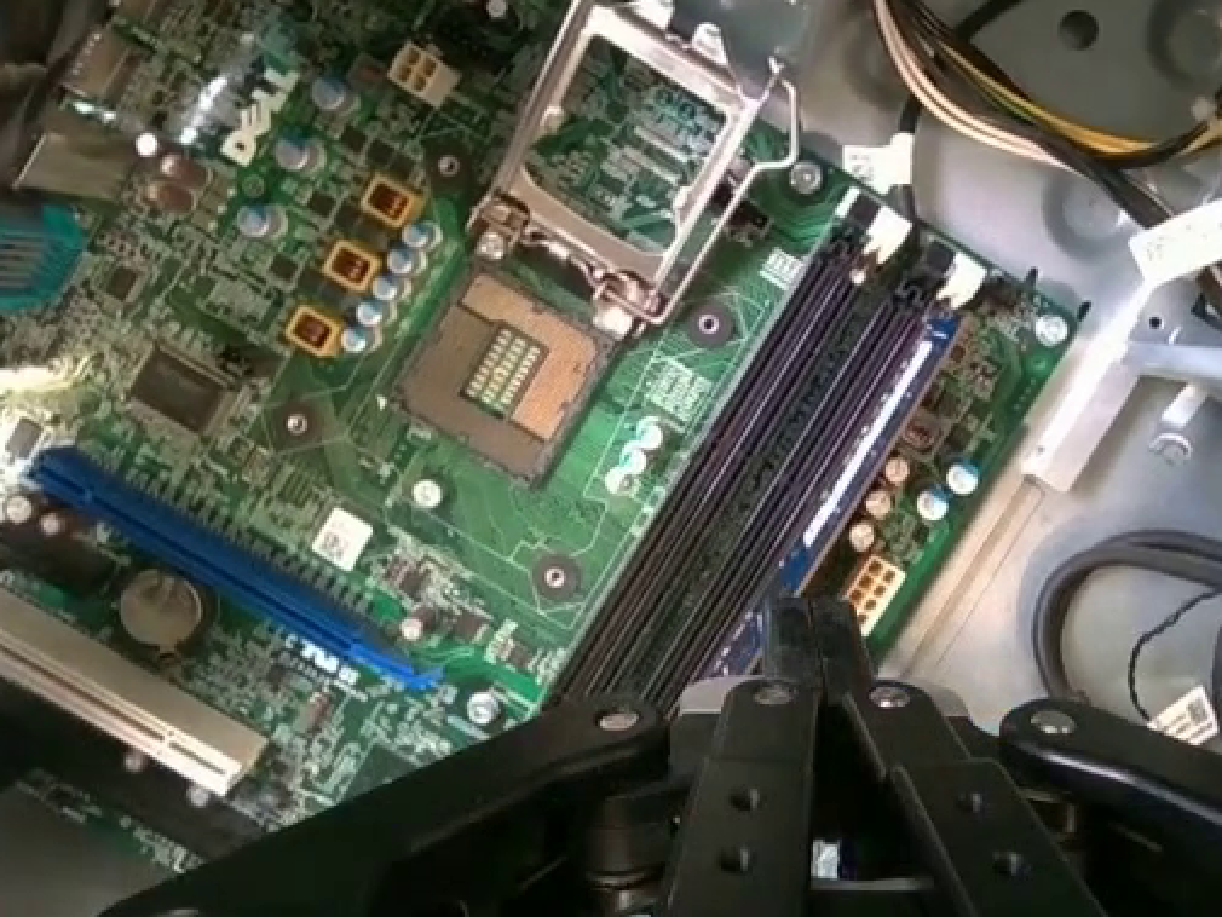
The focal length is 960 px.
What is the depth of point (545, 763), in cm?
10.1
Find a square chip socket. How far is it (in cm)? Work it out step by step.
Pixel: (511, 359)
Opposite edges: (434, 332), (576, 415)
Span in the image = √((576 − 434)² + (415 − 332)²) = 164 px
Real span ≈ 4.0 cm
Distance from the camera = focal length × real span / span in the image = 960 × 4.0 / 164 = 23.4 cm
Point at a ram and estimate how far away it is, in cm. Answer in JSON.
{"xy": [867, 443], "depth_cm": 22.1}
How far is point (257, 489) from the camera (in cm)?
24.0
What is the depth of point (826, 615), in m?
0.154
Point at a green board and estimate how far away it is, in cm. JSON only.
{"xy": [332, 211], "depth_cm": 23.5}
